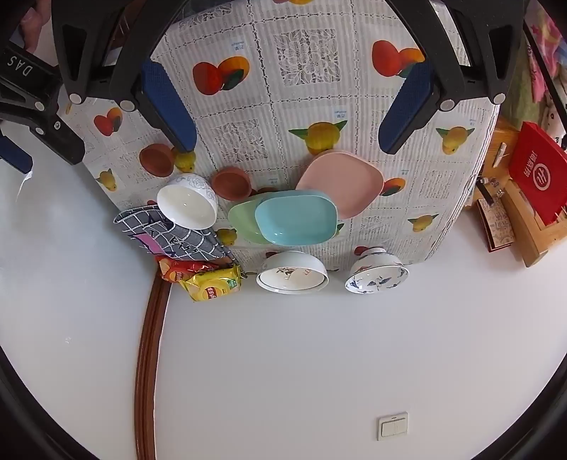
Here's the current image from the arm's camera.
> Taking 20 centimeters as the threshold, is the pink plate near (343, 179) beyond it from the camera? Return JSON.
{"result": true}
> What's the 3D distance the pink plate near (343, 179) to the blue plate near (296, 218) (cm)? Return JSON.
{"result_cm": 11.4}
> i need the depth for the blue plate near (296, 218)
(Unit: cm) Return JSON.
{"result_cm": 41.3}
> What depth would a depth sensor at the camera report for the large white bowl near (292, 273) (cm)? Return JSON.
{"result_cm": 64.6}
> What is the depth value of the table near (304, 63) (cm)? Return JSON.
{"result_cm": 23.3}
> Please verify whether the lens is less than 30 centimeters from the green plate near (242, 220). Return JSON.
{"result": false}
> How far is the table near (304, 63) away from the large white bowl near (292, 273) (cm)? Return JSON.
{"result_cm": 56.0}
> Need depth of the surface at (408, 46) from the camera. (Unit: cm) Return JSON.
{"result_cm": 19.1}
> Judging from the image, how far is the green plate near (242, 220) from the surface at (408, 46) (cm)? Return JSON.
{"result_cm": 45.0}
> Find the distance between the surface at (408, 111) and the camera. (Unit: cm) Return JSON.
{"result_cm": 7.2}
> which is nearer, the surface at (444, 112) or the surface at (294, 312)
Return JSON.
{"result": "surface at (444, 112)"}
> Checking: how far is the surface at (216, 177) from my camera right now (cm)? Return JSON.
{"result_cm": 35.7}
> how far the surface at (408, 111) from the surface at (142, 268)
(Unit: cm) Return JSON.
{"result_cm": 88.0}
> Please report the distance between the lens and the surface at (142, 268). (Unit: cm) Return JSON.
{"result_cm": 67.1}
